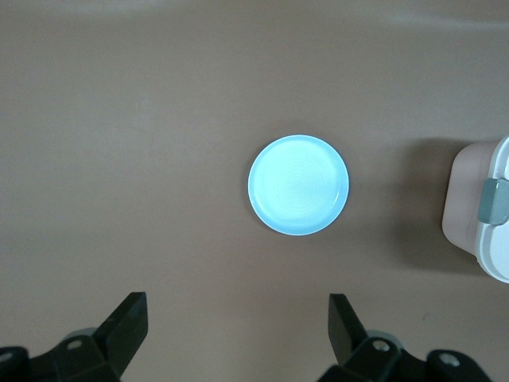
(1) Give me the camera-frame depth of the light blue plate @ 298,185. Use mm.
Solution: 584 millimeters
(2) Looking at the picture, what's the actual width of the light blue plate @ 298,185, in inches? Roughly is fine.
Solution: 7 inches
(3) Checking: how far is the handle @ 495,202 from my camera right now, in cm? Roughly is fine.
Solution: 43 centimeters
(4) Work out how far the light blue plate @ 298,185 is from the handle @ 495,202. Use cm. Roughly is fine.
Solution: 30 centimeters
